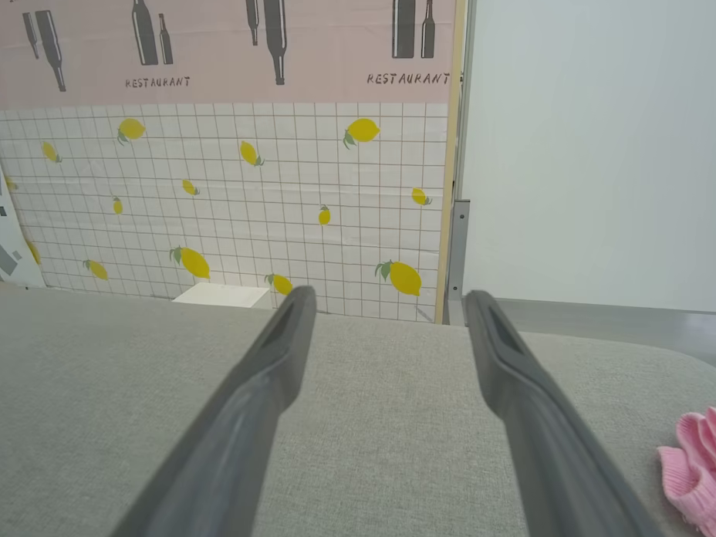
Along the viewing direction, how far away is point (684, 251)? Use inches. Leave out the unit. 35.6
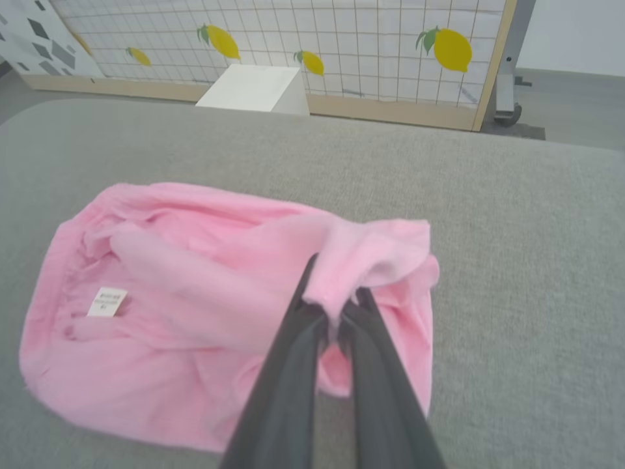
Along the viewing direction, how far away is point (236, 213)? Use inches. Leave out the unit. 9.8
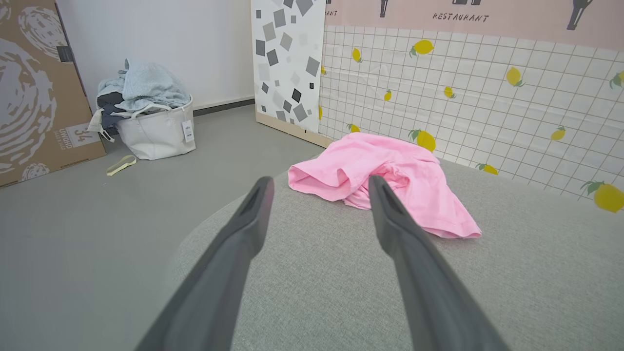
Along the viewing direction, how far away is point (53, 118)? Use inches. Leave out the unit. 41.5
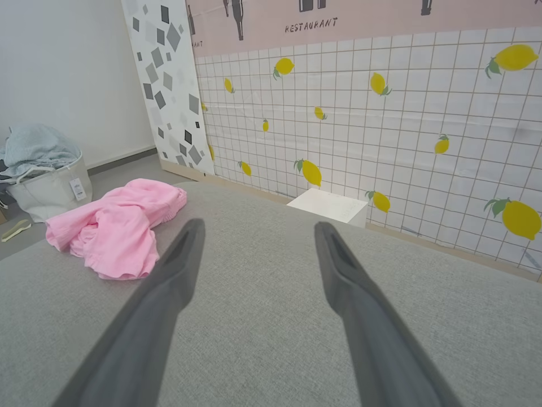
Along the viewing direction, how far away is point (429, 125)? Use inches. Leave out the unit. 28.5
